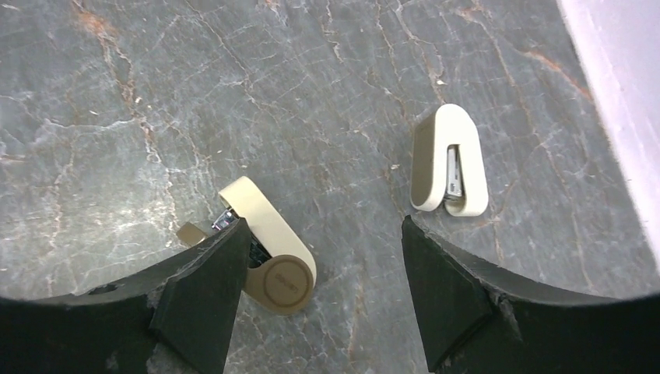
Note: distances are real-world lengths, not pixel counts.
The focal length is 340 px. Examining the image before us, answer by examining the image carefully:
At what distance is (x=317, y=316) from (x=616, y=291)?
0.219 m

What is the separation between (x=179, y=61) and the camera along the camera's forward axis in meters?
0.192

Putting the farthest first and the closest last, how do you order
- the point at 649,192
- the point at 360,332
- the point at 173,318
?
the point at 649,192 > the point at 360,332 > the point at 173,318

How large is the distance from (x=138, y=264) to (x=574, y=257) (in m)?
0.275

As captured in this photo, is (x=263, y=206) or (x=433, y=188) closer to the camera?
(x=263, y=206)

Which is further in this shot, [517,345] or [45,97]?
[45,97]

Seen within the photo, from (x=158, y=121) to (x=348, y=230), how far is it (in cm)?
12.0

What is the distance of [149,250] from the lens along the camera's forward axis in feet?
0.534

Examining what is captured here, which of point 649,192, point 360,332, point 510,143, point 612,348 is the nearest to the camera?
point 612,348

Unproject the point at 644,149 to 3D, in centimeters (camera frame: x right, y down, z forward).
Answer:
(26.2, -3.2, 27.7)

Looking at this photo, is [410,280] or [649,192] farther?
[649,192]

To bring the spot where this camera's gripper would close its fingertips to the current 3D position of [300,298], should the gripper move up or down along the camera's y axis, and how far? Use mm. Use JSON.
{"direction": "down", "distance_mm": 33}

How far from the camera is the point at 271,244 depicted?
0.154m

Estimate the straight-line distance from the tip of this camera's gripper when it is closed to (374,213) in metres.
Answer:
0.059

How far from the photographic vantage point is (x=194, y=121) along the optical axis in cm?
18.5

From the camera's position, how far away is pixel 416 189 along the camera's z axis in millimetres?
202

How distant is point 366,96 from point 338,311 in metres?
0.134

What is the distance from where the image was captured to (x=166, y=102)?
0.603 feet

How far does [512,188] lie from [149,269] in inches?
9.05

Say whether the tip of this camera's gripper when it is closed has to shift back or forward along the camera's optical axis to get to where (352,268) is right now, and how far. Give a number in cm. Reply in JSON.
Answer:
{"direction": "forward", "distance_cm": 3.9}

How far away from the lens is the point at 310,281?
154 millimetres

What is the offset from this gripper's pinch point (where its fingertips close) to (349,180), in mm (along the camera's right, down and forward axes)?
(14, -21, 52)

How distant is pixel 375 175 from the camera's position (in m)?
0.208

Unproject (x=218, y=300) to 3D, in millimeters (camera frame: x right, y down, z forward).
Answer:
(-35, 36, 107)

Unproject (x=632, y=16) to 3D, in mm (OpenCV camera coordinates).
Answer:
(257, -145, 283)

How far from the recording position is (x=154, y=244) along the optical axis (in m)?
0.164

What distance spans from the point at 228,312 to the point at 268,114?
0.119 m
